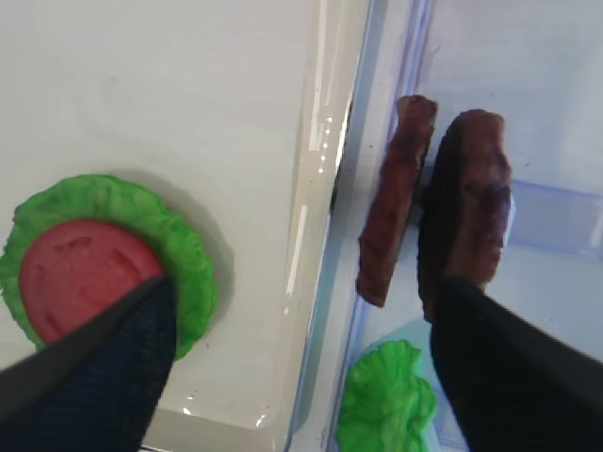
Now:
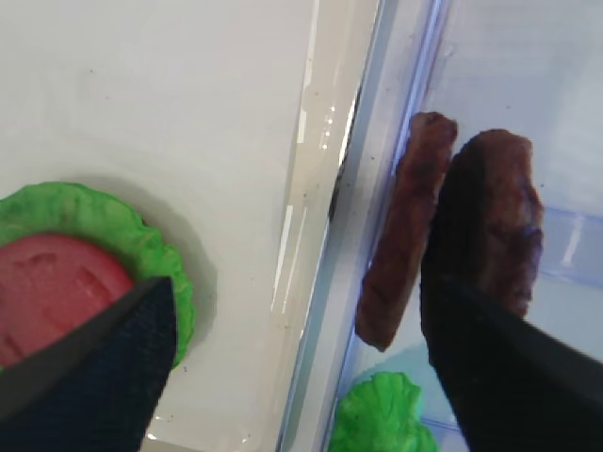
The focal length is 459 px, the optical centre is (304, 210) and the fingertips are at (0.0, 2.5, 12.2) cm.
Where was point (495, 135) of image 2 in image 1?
[472, 113]
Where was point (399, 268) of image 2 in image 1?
[387, 224]
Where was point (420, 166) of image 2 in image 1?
[404, 138]
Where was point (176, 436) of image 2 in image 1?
[201, 410]
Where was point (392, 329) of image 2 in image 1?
[386, 278]
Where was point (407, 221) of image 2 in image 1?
[394, 185]
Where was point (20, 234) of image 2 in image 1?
[58, 221]
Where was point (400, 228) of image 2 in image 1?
[388, 191]
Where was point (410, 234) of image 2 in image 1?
[396, 195]
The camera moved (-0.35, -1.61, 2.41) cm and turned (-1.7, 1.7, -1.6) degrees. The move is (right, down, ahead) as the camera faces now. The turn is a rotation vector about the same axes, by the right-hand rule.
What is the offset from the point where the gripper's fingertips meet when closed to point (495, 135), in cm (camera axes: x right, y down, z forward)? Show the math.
Same point in image 1: (472, 113)
Lens distortion: small
With the camera's turn undone = (472, 113) rotated by (1.7, -1.7, 1.6) degrees = (461, 104)
Parallax in x = 461 - 495 = -34 px
Pixels from centre = 461 - 304 = 157 px
Depth = (focal length * move right - pixels from centre * move ahead) / parallax = (459 * (-0.35) - 157 * 2.41) / (-34) = (-160.65 - 378.37) / (-34) = -539.02 / (-34) = 15.9 cm
Right of the camera = (x - centre x) * depth / focal length = (495 - 304) * 15.9 / 459 = 6.6 cm
Down from the camera = (y - centre y) * depth / focal length = (135 - 210) * 15.9 / 459 = -2.6 cm
From the fingertips = (right, down, depth) - fingertips = (6.6, -2.6, 15.9) - (0.0, 2.5, 12.2) = (6.6, -5.1, 3.7) cm
Between the fingers? no
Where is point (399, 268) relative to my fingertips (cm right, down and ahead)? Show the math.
Same point in image 1: (387, 224)
Lens distortion: small
With the camera's turn undone = (387, 224) rotated by (1.7, -1.7, 1.6) degrees = (373, 212)
Parallax in y = 212 - 268 = -56 px
Pixels from centre = 212 - 210 = 2 px
Depth = (focal length * move down - pixels from centre * move ahead) / parallax = (459 * (-1.61) - 2 * 2.41) / (-56) = (-738.99 - 4.82) / (-56) = -743.81 / (-56) = 13.3 cm
Right of the camera = (x - centre x) * depth / focal length = (399 - 304) * 13.3 / 459 = 2.8 cm
Down from the camera = (y - centre y) * depth / focal length = (268 - 210) * 13.3 / 459 = 1.7 cm
From the fingertips = (right, down, depth) - fingertips = (2.8, 1.7, 13.3) - (0.0, 2.5, 12.2) = (2.8, -0.8, 1.1) cm
Between the fingers? maybe
